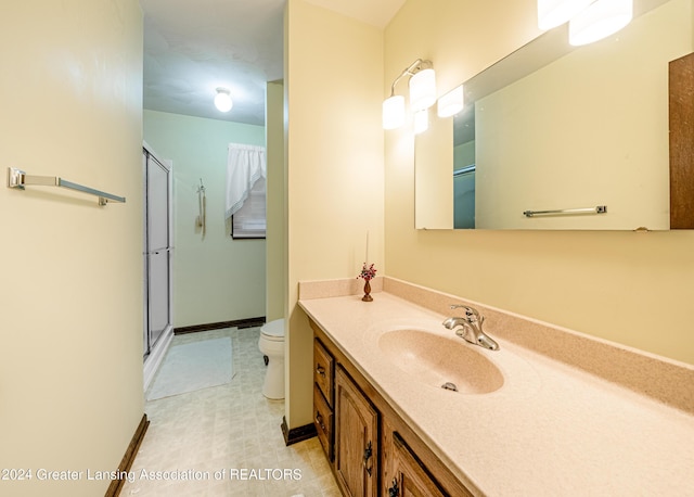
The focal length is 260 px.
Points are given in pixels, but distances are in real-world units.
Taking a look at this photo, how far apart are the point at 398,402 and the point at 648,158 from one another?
0.84m

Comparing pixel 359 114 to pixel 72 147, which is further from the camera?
pixel 359 114

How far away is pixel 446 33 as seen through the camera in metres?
1.20

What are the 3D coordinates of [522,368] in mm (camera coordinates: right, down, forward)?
(500, 342, 748)

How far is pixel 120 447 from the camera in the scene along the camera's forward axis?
125 centimetres

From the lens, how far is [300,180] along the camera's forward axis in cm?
146

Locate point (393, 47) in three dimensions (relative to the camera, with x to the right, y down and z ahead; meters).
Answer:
(0.28, -1.22, 1.58)

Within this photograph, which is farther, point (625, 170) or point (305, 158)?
point (305, 158)

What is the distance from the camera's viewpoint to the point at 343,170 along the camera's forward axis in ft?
5.13

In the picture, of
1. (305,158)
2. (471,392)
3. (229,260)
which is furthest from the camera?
(229,260)

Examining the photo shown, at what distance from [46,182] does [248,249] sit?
2.64 meters

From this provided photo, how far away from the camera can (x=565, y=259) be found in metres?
0.80

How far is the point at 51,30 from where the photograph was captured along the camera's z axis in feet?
2.63

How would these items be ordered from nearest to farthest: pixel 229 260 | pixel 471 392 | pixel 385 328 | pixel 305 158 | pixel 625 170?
pixel 625 170, pixel 471 392, pixel 385 328, pixel 305 158, pixel 229 260

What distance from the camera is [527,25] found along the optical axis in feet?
2.86

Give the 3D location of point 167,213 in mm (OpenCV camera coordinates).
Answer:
(-1956, -384, 2855)

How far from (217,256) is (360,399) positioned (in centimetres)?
282

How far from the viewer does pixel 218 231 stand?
3170 millimetres

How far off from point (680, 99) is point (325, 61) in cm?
148

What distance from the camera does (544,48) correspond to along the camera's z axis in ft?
2.72

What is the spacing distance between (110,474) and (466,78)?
89.7 inches

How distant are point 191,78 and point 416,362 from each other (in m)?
2.81

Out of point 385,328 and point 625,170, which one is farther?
point 385,328
